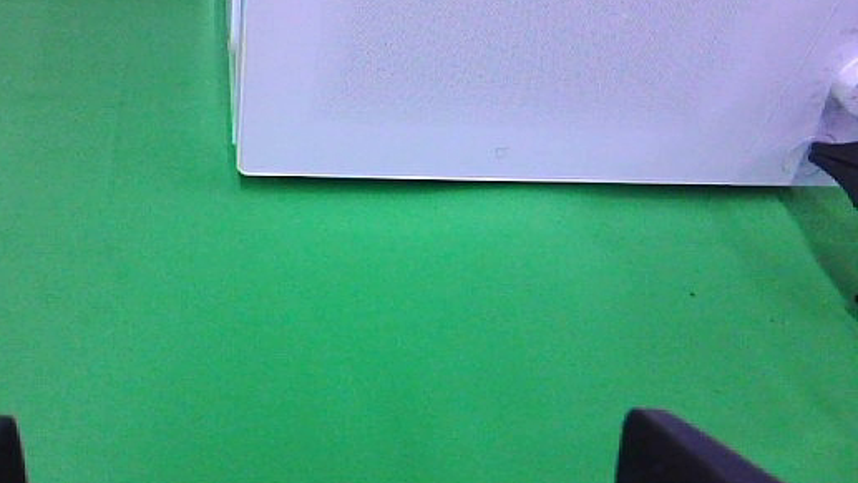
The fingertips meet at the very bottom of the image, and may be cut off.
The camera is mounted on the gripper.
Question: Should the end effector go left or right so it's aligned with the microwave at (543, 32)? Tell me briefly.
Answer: Right, that's it.

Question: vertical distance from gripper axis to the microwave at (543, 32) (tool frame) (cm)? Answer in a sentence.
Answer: Moving 2.6 cm up aligns it.

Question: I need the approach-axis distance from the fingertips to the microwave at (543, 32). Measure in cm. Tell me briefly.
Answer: Around 38.8 cm to go.

